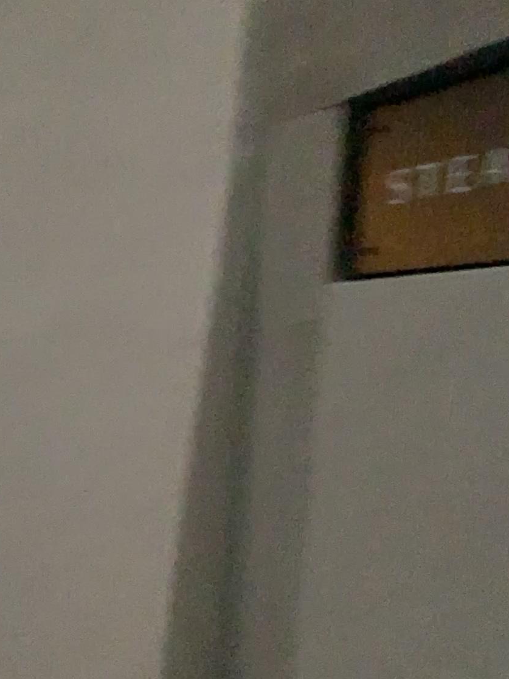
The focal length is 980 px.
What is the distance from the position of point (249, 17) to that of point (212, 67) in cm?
11

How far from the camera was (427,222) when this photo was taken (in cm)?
144

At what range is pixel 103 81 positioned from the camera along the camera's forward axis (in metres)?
2.04

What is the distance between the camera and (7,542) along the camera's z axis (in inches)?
77.3

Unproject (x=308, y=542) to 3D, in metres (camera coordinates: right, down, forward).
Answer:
(0.09, 0.32, 1.54)

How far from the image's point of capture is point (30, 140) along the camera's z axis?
213 cm

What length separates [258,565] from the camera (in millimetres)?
1658

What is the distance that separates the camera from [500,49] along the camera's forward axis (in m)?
1.32

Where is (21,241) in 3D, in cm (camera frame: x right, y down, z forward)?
(-50, -21, 209)

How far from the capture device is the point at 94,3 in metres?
2.08

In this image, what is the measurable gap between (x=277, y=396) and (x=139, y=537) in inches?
14.7

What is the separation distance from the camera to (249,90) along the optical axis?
1.80 metres

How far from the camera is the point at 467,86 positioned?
4.68 feet

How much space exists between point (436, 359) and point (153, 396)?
642 mm

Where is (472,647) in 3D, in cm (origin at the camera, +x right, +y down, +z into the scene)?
(27, 38, 122)

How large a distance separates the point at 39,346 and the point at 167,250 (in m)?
0.37
